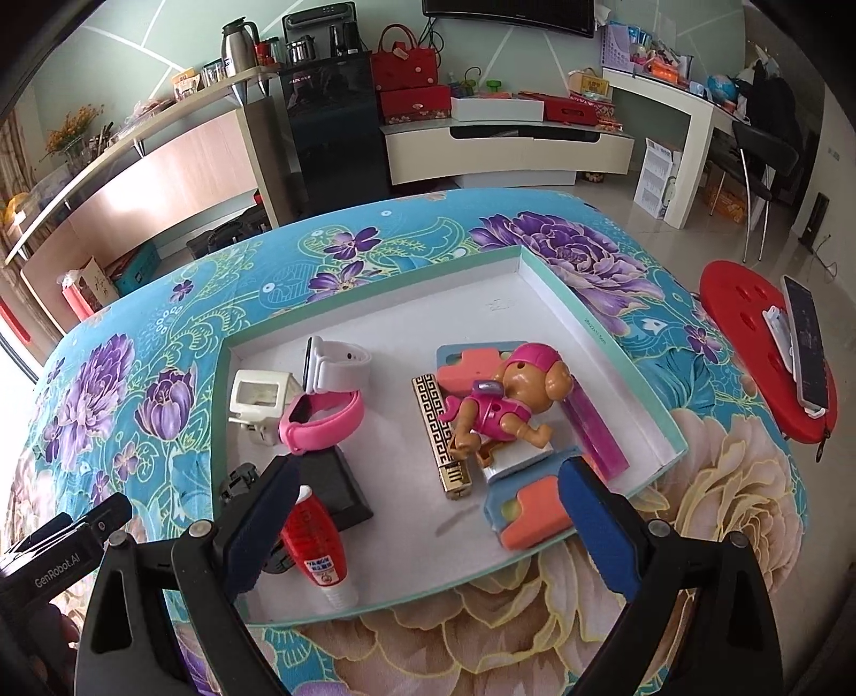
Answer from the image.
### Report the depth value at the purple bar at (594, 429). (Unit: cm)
The camera is 19 cm from the purple bar at (594, 429).

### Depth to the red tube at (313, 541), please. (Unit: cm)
It's 13 cm away.

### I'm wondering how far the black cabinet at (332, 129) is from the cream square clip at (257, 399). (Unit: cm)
Approximately 117 cm.

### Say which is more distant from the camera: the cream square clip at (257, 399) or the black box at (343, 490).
The cream square clip, it's more distant.

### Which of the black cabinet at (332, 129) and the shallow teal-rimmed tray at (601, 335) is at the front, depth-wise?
The shallow teal-rimmed tray.

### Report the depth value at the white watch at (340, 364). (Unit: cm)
Around 20 cm.

